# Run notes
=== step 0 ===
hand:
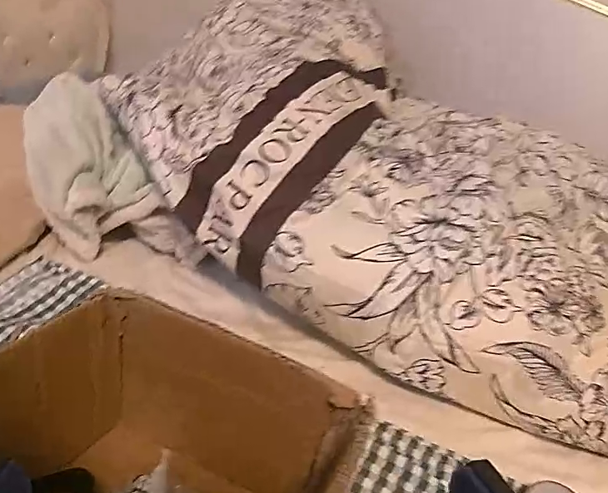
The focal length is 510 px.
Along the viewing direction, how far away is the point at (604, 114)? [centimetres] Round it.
105
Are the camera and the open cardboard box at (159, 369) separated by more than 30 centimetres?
Yes.
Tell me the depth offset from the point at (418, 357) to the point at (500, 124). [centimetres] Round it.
27
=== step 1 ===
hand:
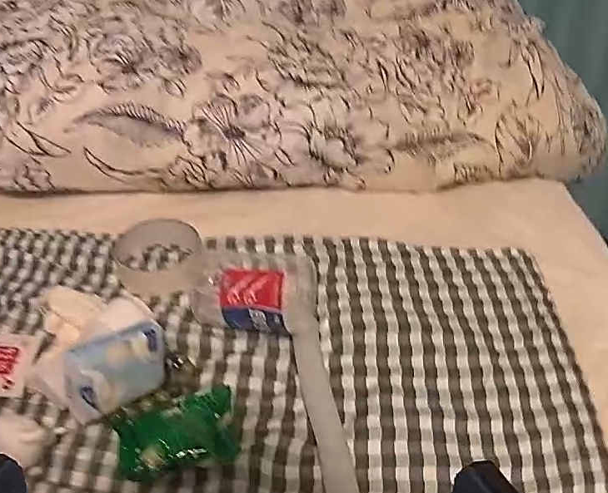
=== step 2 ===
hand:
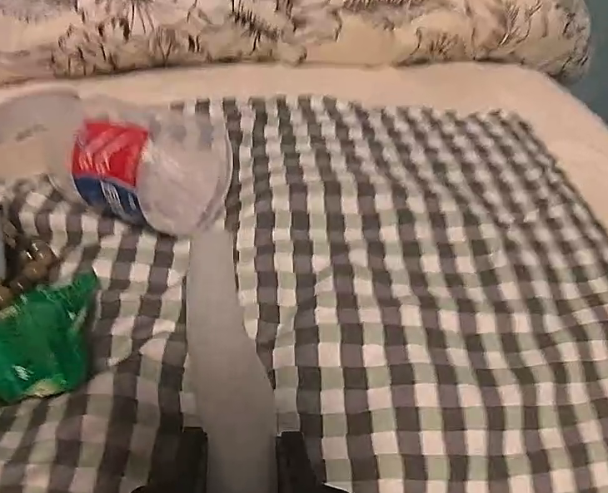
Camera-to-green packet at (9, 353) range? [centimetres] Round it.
17
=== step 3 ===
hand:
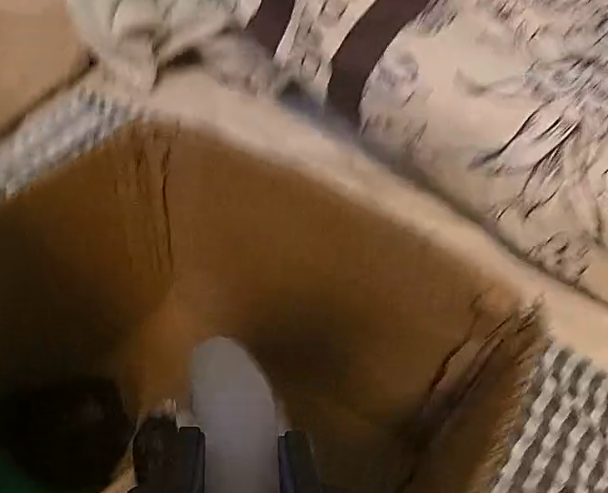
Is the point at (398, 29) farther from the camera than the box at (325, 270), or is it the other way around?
point at (398, 29)
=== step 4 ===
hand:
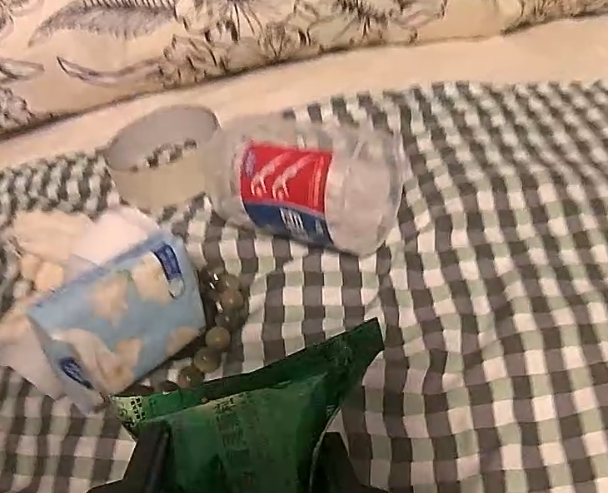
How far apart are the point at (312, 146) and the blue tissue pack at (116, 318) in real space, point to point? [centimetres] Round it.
12
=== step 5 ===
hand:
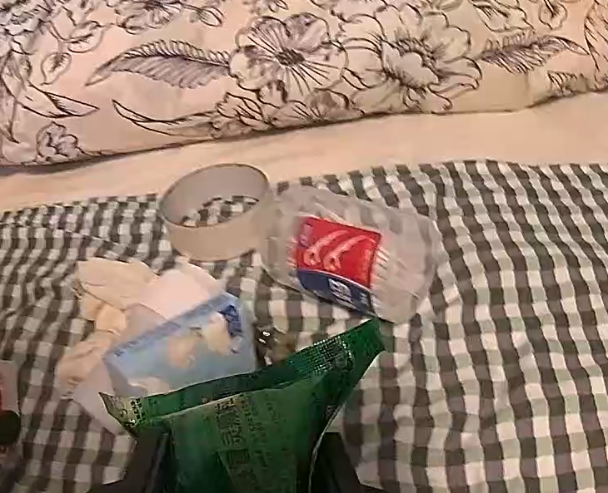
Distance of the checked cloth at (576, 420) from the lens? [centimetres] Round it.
23
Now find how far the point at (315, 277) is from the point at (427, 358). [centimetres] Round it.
8
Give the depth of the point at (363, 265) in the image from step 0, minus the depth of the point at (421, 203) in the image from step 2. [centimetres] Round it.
27
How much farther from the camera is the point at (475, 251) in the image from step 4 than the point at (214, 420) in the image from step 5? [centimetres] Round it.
14
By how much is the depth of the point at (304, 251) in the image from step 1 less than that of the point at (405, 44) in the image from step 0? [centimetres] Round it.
72
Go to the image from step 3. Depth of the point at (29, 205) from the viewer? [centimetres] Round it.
22
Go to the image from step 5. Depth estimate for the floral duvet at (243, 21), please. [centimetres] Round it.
45
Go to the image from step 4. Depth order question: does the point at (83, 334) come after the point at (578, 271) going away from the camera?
No.
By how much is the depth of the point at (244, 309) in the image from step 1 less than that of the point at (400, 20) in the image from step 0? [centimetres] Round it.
81
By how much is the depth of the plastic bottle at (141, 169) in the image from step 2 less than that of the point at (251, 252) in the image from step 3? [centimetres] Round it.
5
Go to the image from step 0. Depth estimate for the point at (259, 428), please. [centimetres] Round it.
36
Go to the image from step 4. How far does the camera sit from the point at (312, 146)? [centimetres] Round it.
24
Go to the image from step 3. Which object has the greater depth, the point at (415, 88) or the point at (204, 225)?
point at (415, 88)
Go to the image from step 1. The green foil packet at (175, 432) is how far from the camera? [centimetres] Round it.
31
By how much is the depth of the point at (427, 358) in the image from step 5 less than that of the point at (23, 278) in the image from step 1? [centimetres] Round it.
17
